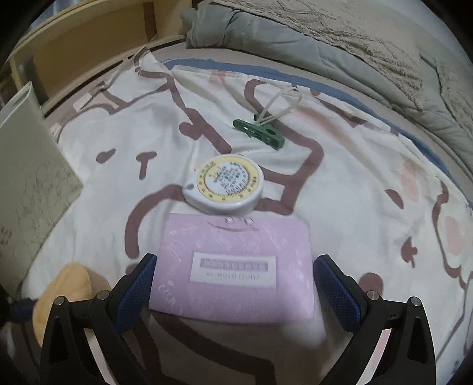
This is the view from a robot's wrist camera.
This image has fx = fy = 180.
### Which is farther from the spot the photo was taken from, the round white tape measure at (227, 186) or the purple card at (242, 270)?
the round white tape measure

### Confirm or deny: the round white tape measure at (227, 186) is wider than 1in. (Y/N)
Y

